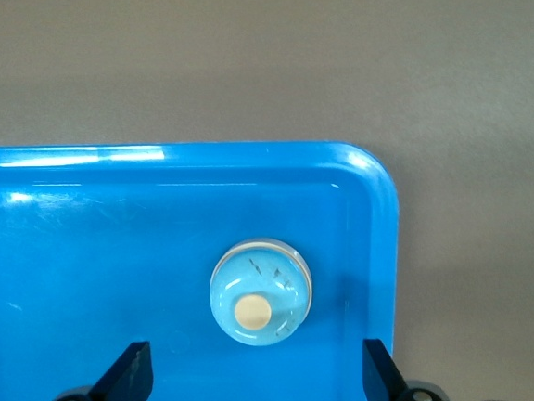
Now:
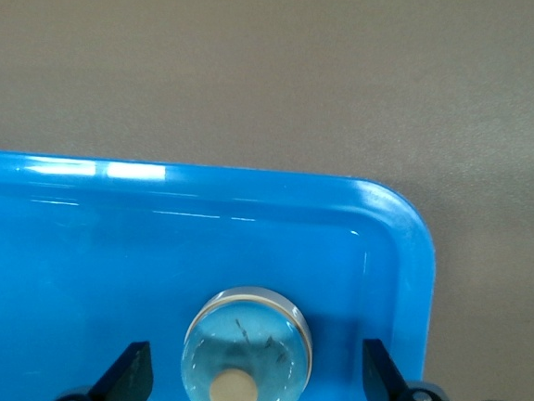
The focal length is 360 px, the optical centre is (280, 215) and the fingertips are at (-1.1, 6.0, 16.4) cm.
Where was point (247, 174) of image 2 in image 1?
[245, 146]
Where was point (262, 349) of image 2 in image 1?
[272, 279]
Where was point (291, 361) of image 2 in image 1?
[295, 286]
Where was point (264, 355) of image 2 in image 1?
[274, 283]
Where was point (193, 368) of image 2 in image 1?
[220, 298]
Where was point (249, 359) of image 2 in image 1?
[262, 287]
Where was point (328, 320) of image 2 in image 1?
[322, 262]
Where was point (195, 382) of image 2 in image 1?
[223, 308]
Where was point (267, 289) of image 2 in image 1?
[272, 238]
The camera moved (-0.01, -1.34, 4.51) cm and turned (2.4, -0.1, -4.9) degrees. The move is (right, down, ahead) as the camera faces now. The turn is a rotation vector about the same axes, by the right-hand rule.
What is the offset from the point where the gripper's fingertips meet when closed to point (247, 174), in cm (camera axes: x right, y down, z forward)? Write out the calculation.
Match in image 1: (245, 146)
Lens distortion: small
Corrected for the turn = (245, 146) rotated by (-2.4, 0.1, 4.9) degrees = (251, 159)
Disparity in y = 159 − 174 = -15 px
Pixels from centre = 159 − 215 = -56 px
Depth = (focal length × move down − pixels from centre × move ahead) ÷ disparity = (360 × (-1.34) − (-56) × 4.51) ÷ (-15) = (-482.4 − (-252.56)) ÷ (-15) = -229.84 ÷ (-15) = 15.3 cm
Right of the camera = (x − centre x) × depth ÷ focal length = (247 − 280) × 15.3 ÷ 360 = -1.4 cm
Down from the camera = (y − centre y) × depth ÷ focal length = (174 − 215) × 15.3 ÷ 360 = -1.7 cm
Offset = (right, down, depth) − fingertips = (-1.4, -1.7, 15.3) − (-1.1, 6.0, 16.4) = (-0.3, -7.7, -1.1) cm
Would the fingertips close on that exact spot? no
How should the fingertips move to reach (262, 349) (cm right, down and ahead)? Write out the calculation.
Match in image 1: (272, 279)
Lens distortion: small
Corrected for the turn = (272, 279) rotated by (-2.4, 0.1, 4.9) degrees = (266, 294)
Disparity in y = 294 − 349 = -55 px
Pixels from centre = 294 − 215 = 79 px
Depth = (focal length × move down − pixels from centre × move ahead) ÷ disparity = (360 × (-1.34) − 79 × 4.51) ÷ (-55) = (-482.4 − 356.29) ÷ (-55) = -838.69 ÷ (-55) = 15.2 cm
Right of the camera = (x − centre x) × depth ÷ focal length = (262 − 280) × 15.2 ÷ 360 = -0.8 cm
Down from the camera = (y − centre y) × depth ÷ focal length = (349 − 215) × 15.2 ÷ 360 = 5.7 cm
Offset = (right, down, depth) − fingertips = (-0.8, 5.7, 15.2) − (-1.1, 6.0, 16.4) = (0.3, -0.3, -1.2) cm
Would the fingertips close on that exact spot? yes
